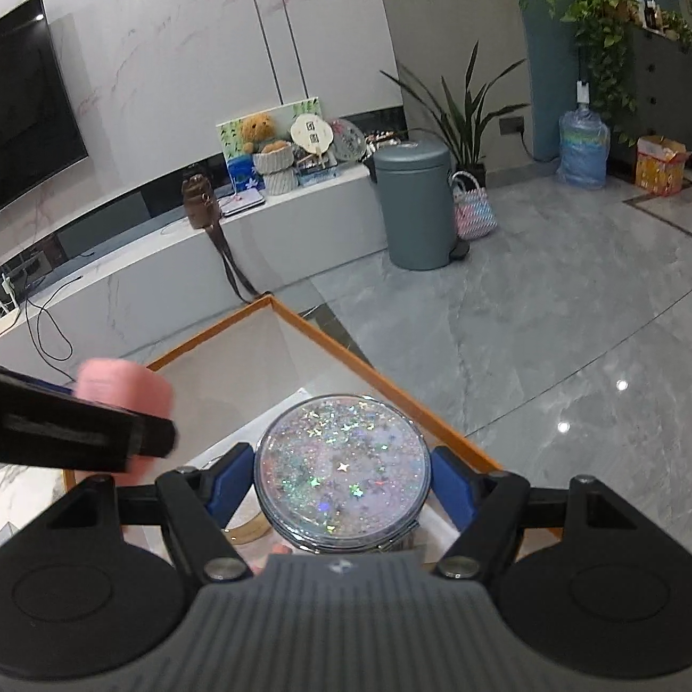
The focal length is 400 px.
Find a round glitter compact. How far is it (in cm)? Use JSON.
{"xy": [342, 464], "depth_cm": 13.3}
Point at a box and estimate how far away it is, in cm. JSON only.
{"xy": [656, 150], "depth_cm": 139.2}
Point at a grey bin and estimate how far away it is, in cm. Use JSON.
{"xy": [413, 171], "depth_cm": 105.8}
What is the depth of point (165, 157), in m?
1.18
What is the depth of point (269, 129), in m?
1.18
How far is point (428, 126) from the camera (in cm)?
143.8
